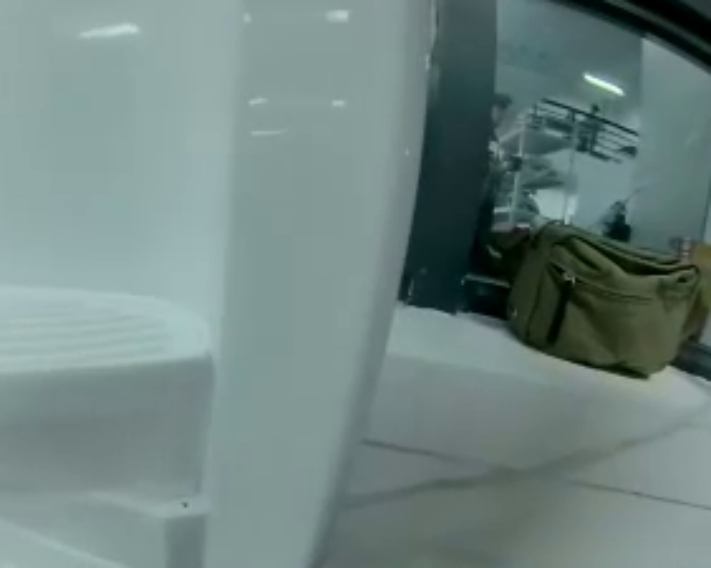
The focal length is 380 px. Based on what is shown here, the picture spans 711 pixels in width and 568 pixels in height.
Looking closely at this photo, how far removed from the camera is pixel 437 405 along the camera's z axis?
374mm

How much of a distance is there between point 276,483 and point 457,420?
13.40 inches

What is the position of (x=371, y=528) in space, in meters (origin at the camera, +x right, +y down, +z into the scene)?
(0.035, 0.266, 0.381)

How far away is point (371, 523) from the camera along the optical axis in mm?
381

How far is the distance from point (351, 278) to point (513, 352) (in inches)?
17.78

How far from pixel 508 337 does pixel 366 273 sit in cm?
51.7

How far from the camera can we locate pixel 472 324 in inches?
22.54

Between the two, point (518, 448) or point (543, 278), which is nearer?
point (518, 448)

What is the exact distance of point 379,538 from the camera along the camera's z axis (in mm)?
382

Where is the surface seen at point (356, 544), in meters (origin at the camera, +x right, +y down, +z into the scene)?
(0.020, 0.291, 0.382)

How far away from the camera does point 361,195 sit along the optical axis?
0.07 meters

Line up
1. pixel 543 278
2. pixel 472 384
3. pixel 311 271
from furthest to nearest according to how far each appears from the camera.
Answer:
1. pixel 543 278
2. pixel 472 384
3. pixel 311 271

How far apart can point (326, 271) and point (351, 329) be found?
11 mm

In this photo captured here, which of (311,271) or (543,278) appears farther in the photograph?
(543,278)

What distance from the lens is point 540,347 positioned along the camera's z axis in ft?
1.63

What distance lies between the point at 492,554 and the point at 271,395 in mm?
465

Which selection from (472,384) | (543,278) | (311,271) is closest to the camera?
(311,271)

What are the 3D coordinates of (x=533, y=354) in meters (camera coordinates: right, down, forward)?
(0.221, 0.076, 0.482)

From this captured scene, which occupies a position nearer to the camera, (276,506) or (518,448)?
(276,506)

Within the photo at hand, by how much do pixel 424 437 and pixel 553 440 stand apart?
139 mm

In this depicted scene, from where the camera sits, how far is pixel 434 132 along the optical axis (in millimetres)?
575

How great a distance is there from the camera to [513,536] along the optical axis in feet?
1.28

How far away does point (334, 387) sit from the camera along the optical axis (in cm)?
7.0
